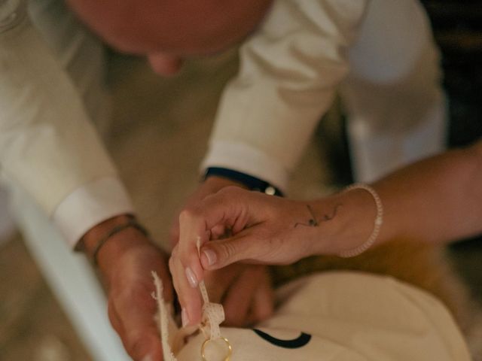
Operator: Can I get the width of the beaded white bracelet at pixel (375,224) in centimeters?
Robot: roughly 6.6 centimeters
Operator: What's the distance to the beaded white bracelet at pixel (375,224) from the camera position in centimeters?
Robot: roughly 91.1 centimeters
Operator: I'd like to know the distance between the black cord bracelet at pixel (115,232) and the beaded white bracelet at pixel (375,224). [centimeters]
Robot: roughly 27.0 centimeters
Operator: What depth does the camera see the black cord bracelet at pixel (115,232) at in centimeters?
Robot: roughly 95.9 centimeters
